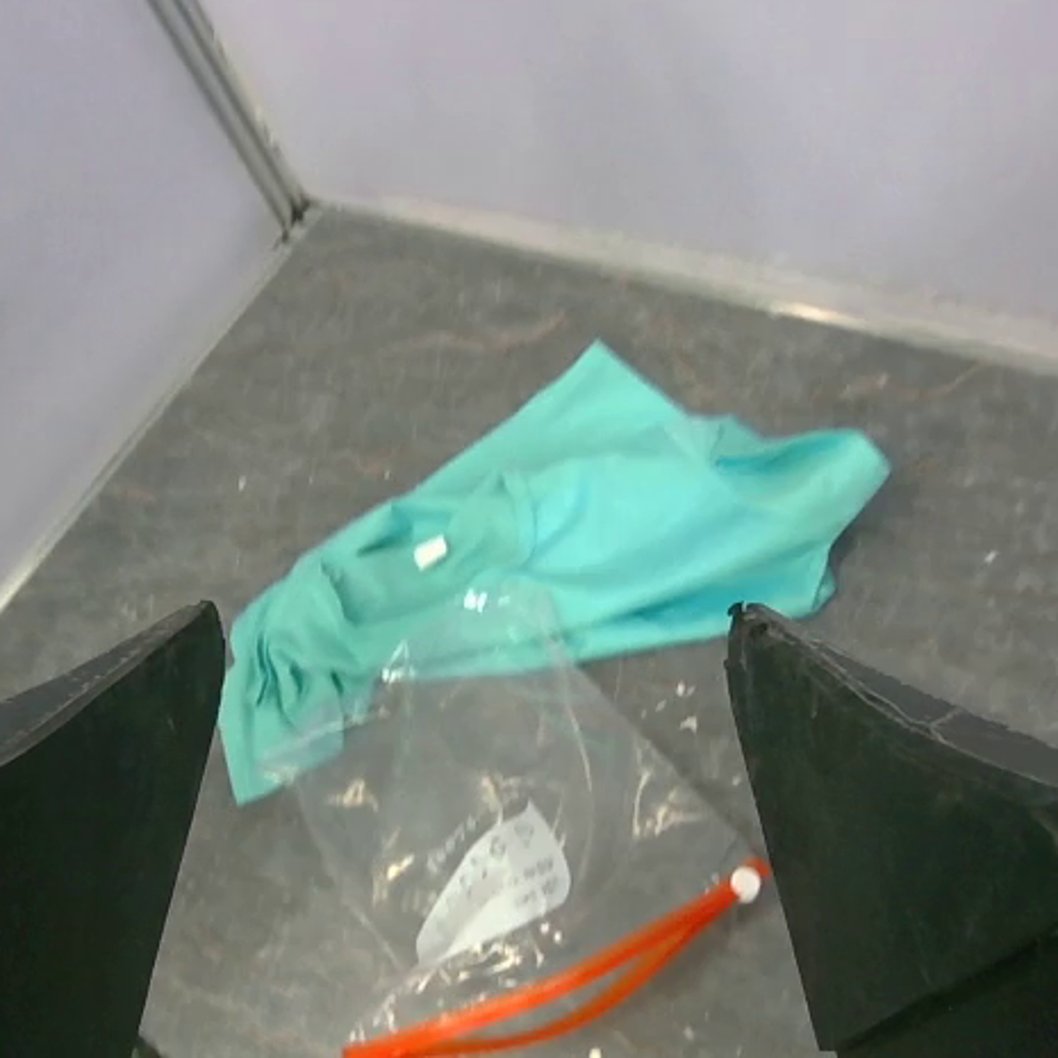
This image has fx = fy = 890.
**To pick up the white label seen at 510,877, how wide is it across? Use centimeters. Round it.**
5 centimeters

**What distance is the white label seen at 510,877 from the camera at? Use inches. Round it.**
22 inches

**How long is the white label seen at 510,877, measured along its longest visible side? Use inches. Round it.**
4 inches

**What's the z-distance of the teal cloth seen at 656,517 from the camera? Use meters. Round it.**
0.64 meters

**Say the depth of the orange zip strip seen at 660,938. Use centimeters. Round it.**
51 centimeters

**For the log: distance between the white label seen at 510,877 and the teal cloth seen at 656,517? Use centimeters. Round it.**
26 centimeters

